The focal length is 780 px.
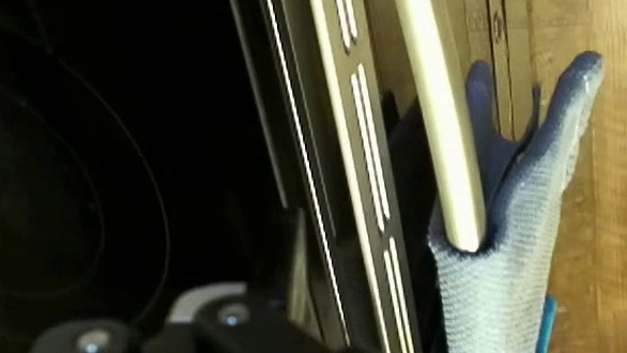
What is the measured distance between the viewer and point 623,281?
1.463 metres

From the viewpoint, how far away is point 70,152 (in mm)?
424

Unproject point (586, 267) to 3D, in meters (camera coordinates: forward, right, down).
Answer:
(1.474, 0.526, 0.176)

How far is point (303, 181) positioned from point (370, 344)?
139 mm

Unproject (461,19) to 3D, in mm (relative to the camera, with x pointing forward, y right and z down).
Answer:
(1288, 247, -262)

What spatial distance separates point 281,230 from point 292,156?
0.809 feet

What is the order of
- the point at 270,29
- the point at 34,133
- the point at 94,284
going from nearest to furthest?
the point at 270,29, the point at 34,133, the point at 94,284

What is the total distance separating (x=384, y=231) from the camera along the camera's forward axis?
48.6 centimetres

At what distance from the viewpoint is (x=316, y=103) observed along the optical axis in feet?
1.296

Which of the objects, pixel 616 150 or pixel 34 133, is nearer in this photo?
pixel 34 133

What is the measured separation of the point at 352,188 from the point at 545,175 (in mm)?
173

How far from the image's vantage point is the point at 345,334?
0.461m

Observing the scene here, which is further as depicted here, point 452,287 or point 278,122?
point 452,287

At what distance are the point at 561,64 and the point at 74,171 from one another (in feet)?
3.346

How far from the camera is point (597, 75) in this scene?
2.243 ft

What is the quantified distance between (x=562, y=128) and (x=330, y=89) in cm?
25.0

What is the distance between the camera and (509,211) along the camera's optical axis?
492 mm

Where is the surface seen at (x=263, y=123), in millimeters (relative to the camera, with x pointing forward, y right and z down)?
(374, -23, -25)

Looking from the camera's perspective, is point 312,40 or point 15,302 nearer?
point 312,40

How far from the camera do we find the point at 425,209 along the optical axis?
0.598 metres

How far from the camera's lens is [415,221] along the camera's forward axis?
1.909 feet

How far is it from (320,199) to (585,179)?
108.0cm

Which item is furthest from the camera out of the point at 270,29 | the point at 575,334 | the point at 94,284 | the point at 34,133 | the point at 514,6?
the point at 575,334
